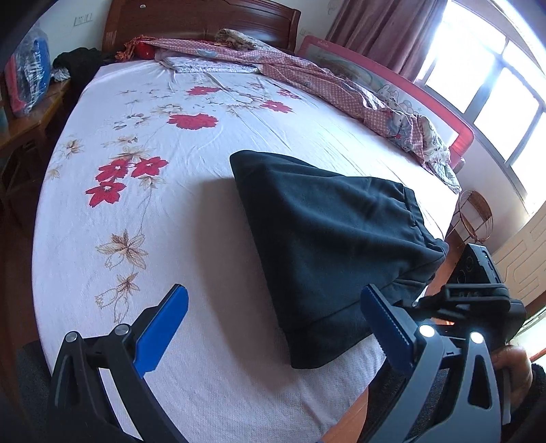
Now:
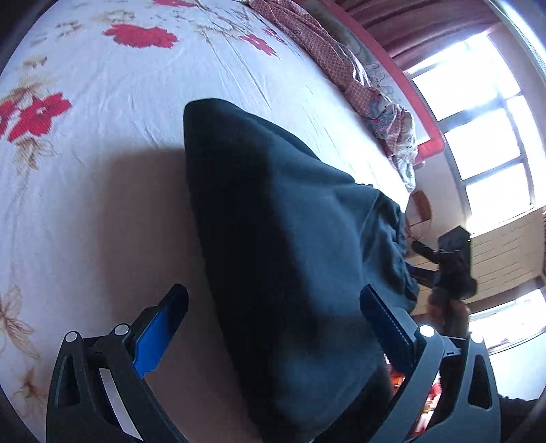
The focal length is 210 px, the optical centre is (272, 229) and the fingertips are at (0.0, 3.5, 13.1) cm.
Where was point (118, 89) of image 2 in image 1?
[192, 153]
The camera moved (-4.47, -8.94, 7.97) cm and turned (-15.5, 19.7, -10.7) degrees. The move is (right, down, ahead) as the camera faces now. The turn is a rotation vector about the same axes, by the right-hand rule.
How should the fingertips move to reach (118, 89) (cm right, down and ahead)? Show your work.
In image 1: (192, 153)
Lens distortion: too large to triangulate
Depth by eye ≈ 11.2 cm
Right of the camera ≈ -13.2 cm
Down from the camera ≈ -12.0 cm
From the fingertips = (right, down, depth) - fingertips = (-13.2, -12.0, 11.2) - (0.0, 3.5, 13.1) = (-13.2, -15.5, -1.9) cm
Would the fingertips close on that exact spot? no
